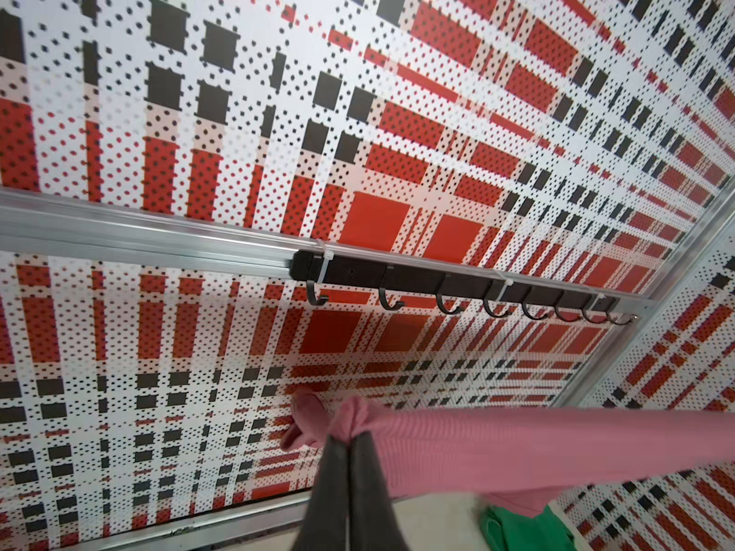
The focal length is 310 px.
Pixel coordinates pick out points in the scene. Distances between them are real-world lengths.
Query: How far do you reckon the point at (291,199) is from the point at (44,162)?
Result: 175 millimetres.
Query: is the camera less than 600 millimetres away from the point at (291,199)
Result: Yes.
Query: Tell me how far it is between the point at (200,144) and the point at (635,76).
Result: 470 millimetres.
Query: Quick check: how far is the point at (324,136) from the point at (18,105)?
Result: 203 millimetres.
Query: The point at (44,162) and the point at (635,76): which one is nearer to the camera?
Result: The point at (44,162).
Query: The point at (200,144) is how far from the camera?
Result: 231 millimetres.
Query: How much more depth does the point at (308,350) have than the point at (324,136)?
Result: 143 millimetres.
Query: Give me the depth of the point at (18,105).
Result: 180 millimetres.
